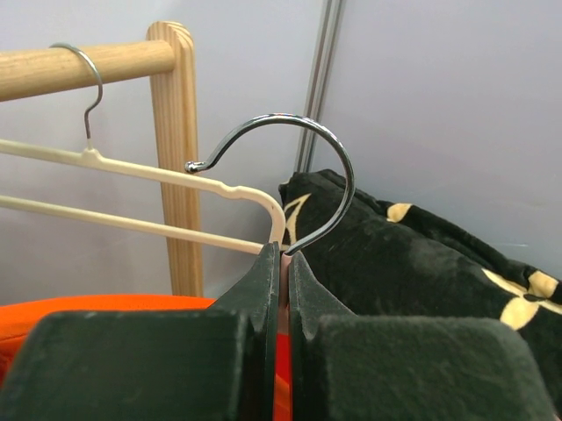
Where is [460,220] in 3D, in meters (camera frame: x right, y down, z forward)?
(0.320, 0.013, 0.626)

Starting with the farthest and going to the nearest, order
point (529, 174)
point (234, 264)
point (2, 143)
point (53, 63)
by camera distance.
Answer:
point (234, 264) > point (529, 174) > point (2, 143) > point (53, 63)

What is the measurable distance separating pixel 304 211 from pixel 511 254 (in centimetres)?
36.6

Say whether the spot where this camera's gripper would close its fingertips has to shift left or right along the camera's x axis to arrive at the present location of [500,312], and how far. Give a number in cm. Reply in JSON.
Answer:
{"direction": "right", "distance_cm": 28.7}

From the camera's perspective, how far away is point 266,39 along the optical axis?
0.58 meters

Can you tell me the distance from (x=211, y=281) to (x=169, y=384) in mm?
813

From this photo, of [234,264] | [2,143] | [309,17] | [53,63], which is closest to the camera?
[53,63]

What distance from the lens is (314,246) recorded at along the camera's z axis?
577 mm

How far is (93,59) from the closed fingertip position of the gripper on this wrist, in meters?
0.21

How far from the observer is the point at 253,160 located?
2.331 feet

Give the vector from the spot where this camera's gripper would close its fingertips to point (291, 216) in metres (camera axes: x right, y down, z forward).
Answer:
(0.011, -0.014, 0.476)

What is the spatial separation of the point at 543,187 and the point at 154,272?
2.241 ft

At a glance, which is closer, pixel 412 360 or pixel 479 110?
pixel 412 360

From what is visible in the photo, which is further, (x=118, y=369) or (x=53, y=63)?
(x=53, y=63)

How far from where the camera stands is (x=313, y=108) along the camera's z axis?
2.409 feet

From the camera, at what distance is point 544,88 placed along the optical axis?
1.598 ft

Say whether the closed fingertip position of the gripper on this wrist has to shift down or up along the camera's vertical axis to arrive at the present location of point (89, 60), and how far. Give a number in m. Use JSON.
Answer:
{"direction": "up", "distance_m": 0.126}

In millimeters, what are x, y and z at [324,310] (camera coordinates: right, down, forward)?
(9, 23, 82)

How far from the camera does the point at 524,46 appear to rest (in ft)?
1.60

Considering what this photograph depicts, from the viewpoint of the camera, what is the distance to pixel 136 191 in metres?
0.55

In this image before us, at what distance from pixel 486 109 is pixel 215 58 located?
17.21 inches

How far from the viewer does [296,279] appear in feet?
0.34

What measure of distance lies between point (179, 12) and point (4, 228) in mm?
363

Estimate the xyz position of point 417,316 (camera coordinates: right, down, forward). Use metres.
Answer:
(0.184, 0.144, 0.479)

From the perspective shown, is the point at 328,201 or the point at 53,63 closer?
the point at 53,63

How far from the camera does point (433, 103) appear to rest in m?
0.59

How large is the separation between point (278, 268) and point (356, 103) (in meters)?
0.63
